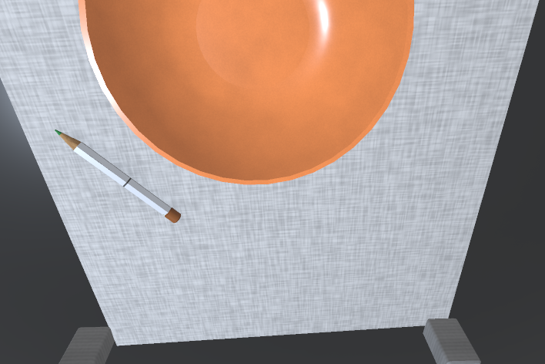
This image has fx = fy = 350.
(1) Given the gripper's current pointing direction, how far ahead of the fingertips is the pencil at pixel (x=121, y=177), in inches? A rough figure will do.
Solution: 6 in
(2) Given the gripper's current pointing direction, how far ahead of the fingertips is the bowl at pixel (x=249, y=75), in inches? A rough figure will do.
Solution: 6 in
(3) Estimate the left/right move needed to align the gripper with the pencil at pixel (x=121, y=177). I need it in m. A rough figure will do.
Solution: left by 0.11 m
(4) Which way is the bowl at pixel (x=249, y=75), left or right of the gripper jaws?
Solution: left
